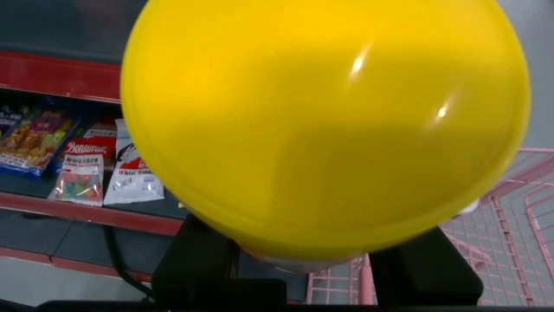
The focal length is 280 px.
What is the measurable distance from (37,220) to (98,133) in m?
0.580

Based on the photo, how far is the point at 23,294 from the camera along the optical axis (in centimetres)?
97.9

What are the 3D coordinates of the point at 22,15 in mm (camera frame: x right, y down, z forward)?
(-311, -175, 351)

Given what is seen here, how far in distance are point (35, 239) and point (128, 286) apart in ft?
1.231

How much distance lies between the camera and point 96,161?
26.50 inches

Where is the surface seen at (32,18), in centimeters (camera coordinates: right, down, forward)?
(-29.4, -16.7, 34.4)

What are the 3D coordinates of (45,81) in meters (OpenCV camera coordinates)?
(-0.251, -0.082, 0.309)

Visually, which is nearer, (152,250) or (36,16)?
(36,16)

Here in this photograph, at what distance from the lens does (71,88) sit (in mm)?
307

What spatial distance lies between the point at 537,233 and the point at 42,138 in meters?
1.170

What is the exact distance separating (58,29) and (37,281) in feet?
3.467

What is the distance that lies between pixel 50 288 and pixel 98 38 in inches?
41.82

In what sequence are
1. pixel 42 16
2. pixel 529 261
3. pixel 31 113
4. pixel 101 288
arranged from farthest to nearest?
pixel 101 288, pixel 31 113, pixel 529 261, pixel 42 16

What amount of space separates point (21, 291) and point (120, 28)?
1.127 metres

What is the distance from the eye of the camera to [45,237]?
1018 mm

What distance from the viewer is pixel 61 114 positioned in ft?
2.502

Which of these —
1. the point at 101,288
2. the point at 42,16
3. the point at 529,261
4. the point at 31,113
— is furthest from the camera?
the point at 101,288

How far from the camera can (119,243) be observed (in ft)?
3.329

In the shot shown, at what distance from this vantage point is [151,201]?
0.658m

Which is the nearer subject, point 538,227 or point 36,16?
point 36,16

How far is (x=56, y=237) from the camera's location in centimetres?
101.9

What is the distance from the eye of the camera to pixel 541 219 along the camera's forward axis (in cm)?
63.2
